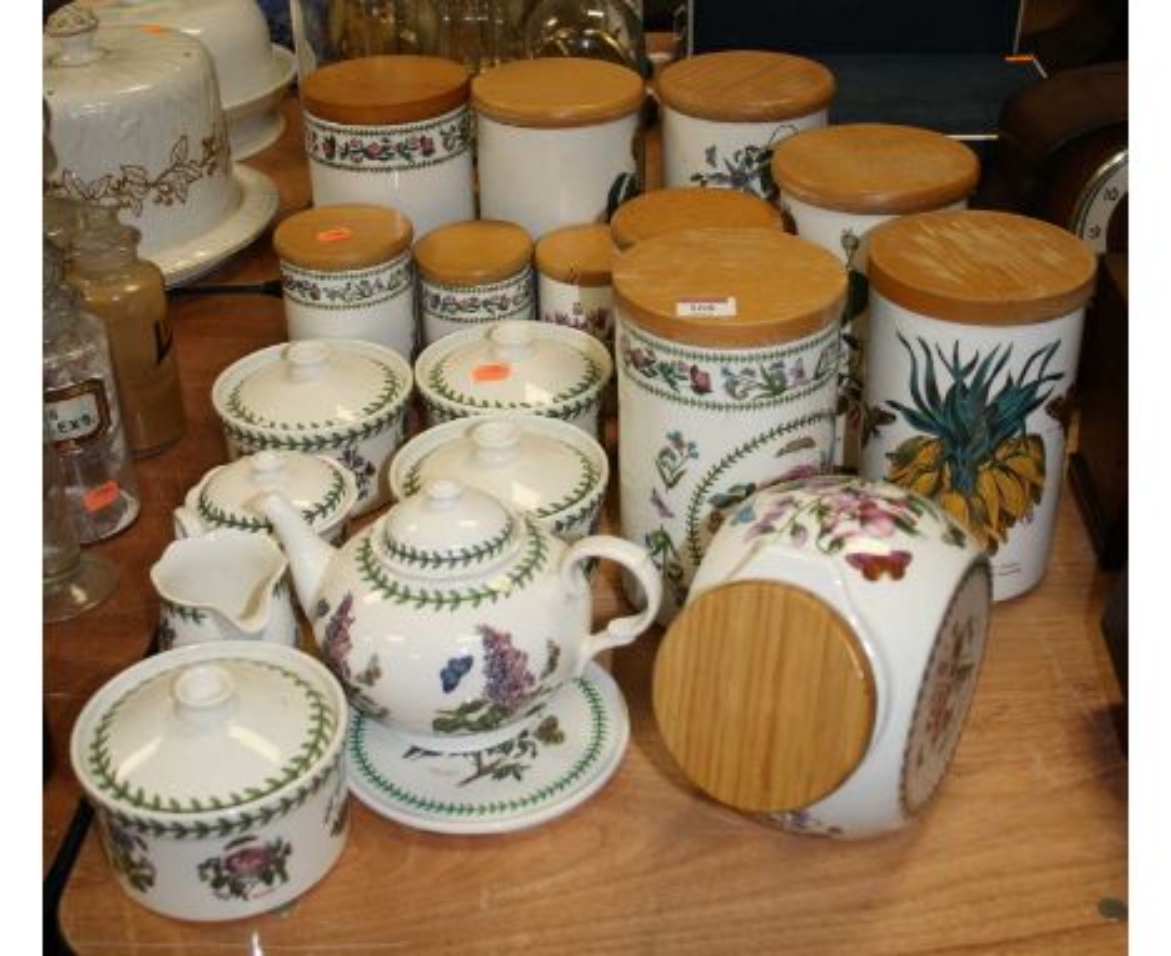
Estimate how far from the lens the tall cylindrical canister at pixel <719, 384> is. Approx. 1.32 m.
What's the z-distance of the glass jar at pixel <83, 409> from the camera? Approx. 1.47 m.
Let me know whether the white teapot is farther from the camera than 2 m. No.
The point at <183, 8> is it farther from camera than the wooden lid at pixel <721, 274>? Yes.
More than 4 m between the camera and the point at <942, 1>? No.
